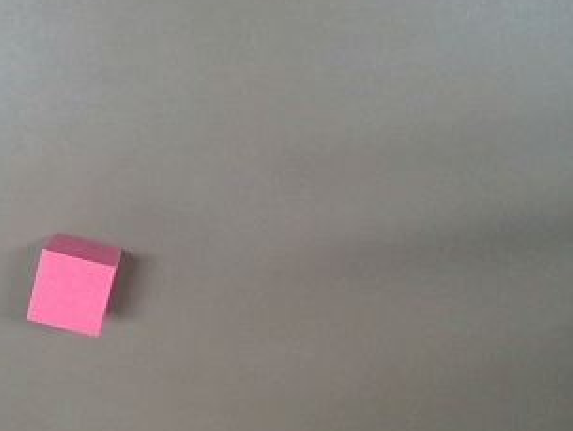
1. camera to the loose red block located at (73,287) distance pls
about 561 mm
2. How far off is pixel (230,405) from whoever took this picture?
about 656 mm
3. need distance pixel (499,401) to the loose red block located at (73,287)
about 392 mm
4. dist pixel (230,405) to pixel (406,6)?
about 370 mm
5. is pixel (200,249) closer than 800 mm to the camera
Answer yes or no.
yes
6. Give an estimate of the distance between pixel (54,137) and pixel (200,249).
about 156 mm
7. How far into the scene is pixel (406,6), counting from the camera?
about 615 mm
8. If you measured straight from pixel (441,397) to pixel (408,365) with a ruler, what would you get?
about 43 mm
